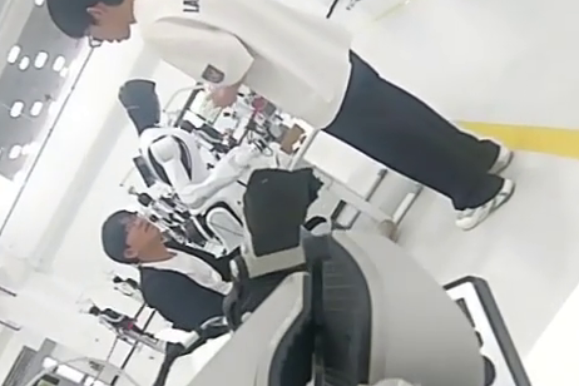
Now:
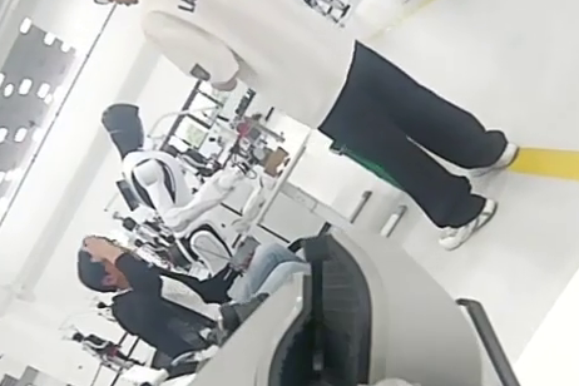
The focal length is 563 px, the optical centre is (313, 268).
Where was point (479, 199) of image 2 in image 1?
[497, 180]
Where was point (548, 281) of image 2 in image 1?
[563, 263]
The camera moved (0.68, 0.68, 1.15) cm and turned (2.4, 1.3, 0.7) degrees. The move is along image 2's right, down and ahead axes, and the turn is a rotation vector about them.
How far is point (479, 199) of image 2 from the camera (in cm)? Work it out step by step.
Same point in image 1: (497, 180)
Lens distortion: small
With the camera's turn undone = (497, 180) rotated by (-2.4, -1.3, -0.7) degrees = (481, 202)
Disparity in y = 202 − 199 = 3 px, too small to triangulate
Depth by eye ≈ 203.8 cm
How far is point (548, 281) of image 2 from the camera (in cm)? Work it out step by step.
Same point in image 1: (563, 263)
Lens distortion: small
With the camera's turn undone = (563, 263) rotated by (-2.4, -1.3, -0.7) degrees = (548, 284)
Disparity in y = 284 − 281 = 3 px, too small to triangulate
Depth by eye ≈ 155.2 cm
